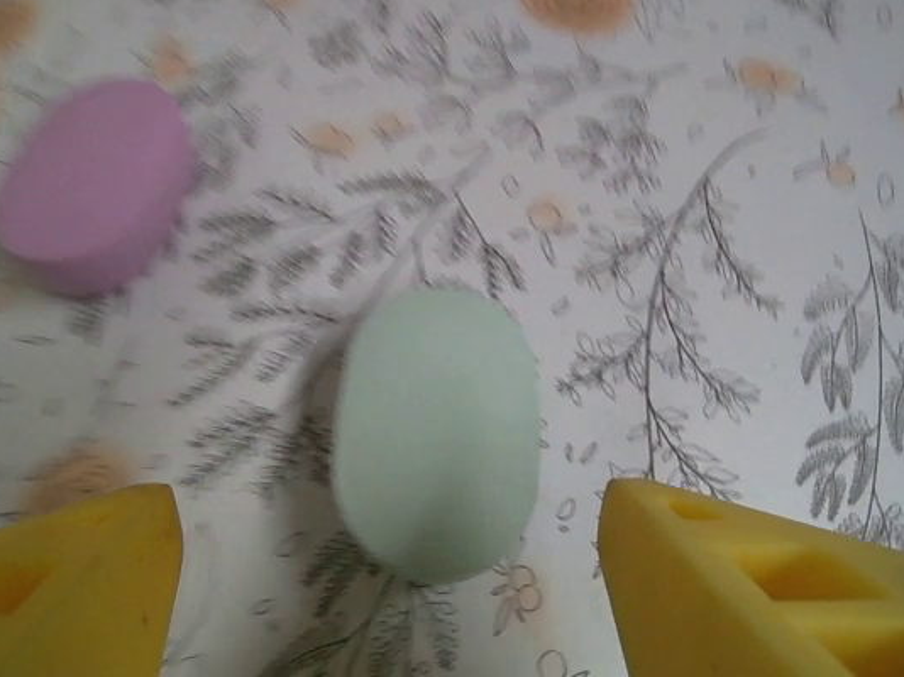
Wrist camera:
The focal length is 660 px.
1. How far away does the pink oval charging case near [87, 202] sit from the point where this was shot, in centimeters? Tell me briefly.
The depth of the pink oval charging case near [87, 202] is 15.7 centimeters.
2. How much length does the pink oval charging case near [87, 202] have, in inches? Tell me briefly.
The longest visible dimension of the pink oval charging case near [87, 202] is 2.3 inches.
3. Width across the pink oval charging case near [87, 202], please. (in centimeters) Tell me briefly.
In reality, the pink oval charging case near [87, 202] is 4.2 centimeters wide.
